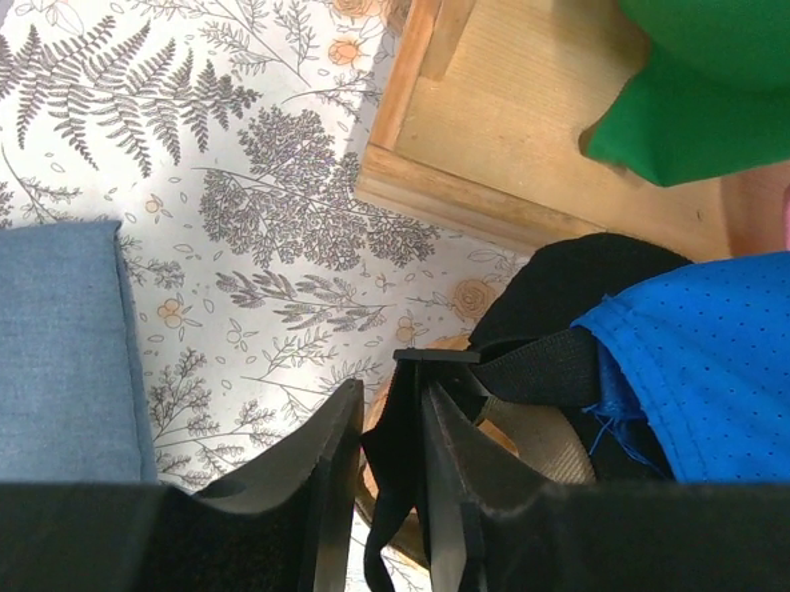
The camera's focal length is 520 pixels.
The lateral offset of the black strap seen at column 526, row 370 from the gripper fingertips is 0.03 metres right.
